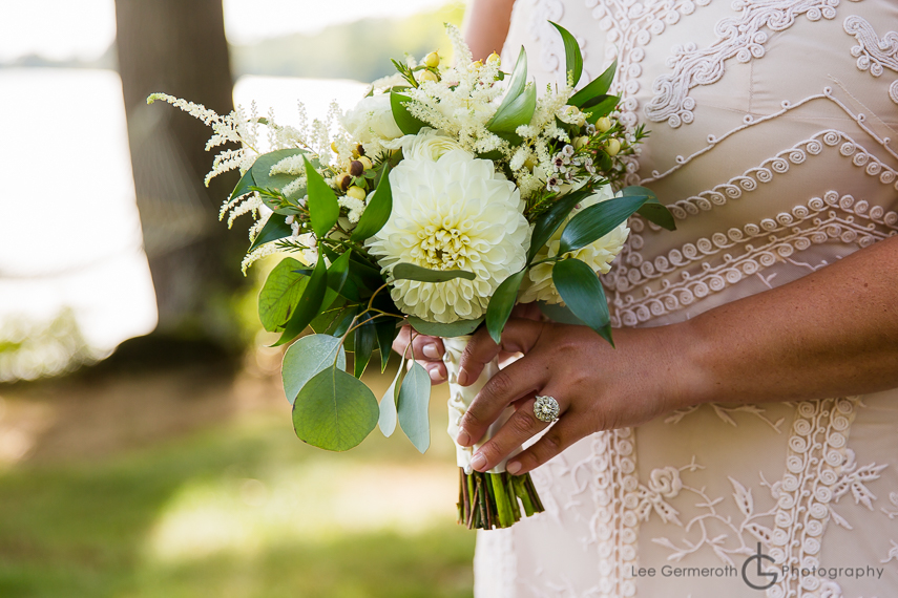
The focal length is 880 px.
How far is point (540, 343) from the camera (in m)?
0.595
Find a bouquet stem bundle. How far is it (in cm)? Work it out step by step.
Position in the image: (495, 498)
Edges: (458, 500), (539, 497)
Span in pixels = √((539 − 458)² + (500 − 497)²) = 81 px
Actual span ≈ 6.0 cm
Distance from the camera = focal length × actual span ÷ span in pixels = 880 × 6.0 ÷ 81 = 65.2 cm
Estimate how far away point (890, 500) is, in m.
0.637
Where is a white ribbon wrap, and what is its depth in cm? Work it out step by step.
Position in the image: (465, 400)
Edges: (455, 337), (487, 472)
Span in pixels = √((487 − 455)² + (472 − 337)²) = 139 px
Actual span ≈ 10.0 cm
Distance from the camera = focal length × actual span ÷ span in pixels = 880 × 10.0 ÷ 139 = 63.3 cm
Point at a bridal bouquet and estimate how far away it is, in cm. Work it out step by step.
Position in the image: (430, 235)
Edges: (287, 394), (610, 67)
Span in pixels = √((610 − 287)² + (394 − 67)²) = 460 px
Actual span ≈ 28.7 cm
Distance from the camera = focal length × actual span ÷ span in pixels = 880 × 28.7 ÷ 460 = 54.9 cm
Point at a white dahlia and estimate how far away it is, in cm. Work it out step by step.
Position in the image: (452, 234)
Edges: (443, 322), (460, 150)
Span in pixels = √((460 − 443)² + (322 − 150)²) = 173 px
Actual span ≈ 10.4 cm
Distance from the camera = focal length × actual span ÷ span in pixels = 880 × 10.4 ÷ 173 = 52.9 cm
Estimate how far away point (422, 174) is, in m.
0.528
